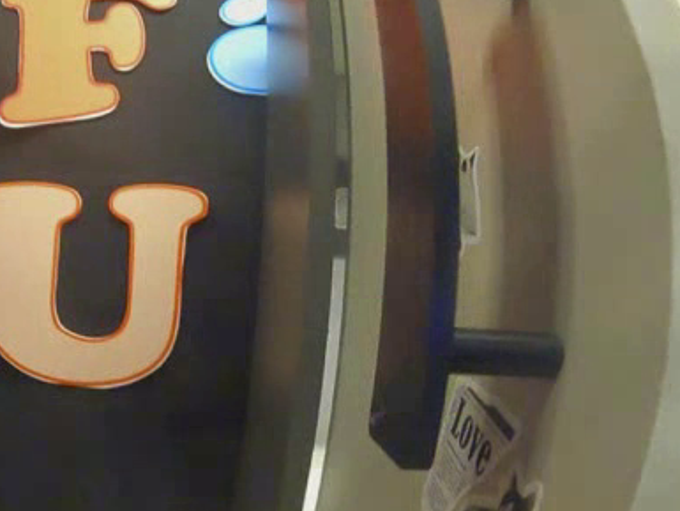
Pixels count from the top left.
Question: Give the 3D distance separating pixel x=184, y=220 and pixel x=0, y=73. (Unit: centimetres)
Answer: It's about 39.1 cm.

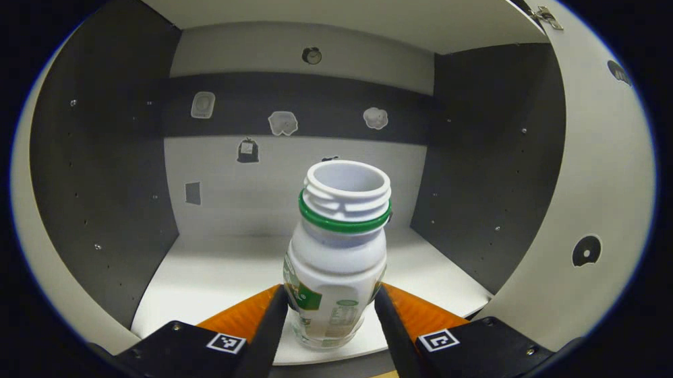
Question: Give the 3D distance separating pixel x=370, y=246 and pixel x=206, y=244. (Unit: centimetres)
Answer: It's about 33.9 cm.

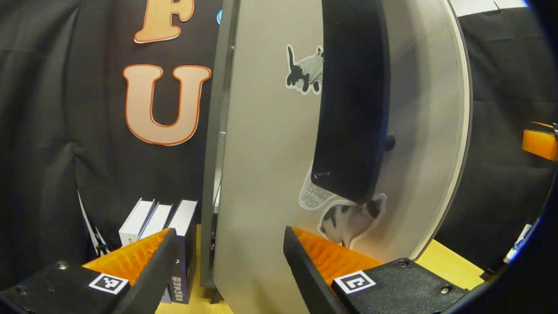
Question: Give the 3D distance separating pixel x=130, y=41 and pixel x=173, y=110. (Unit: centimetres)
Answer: It's about 35.6 cm.

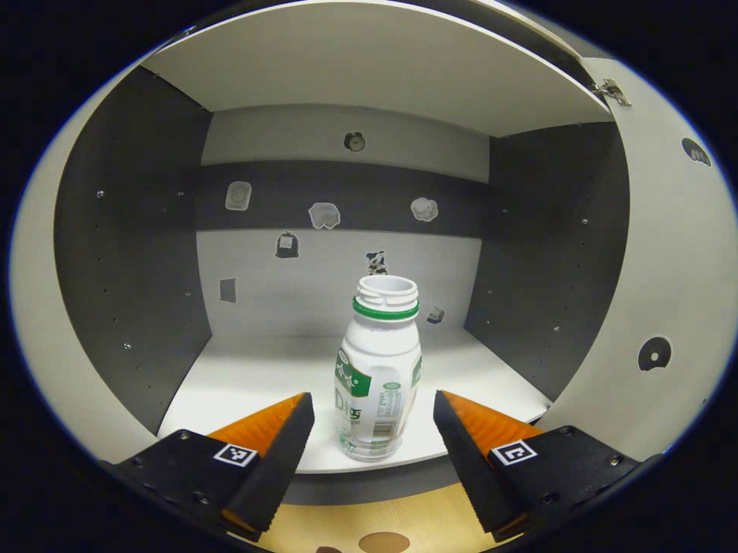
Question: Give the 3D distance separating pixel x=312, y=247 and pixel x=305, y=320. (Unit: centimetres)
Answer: It's about 13.8 cm.

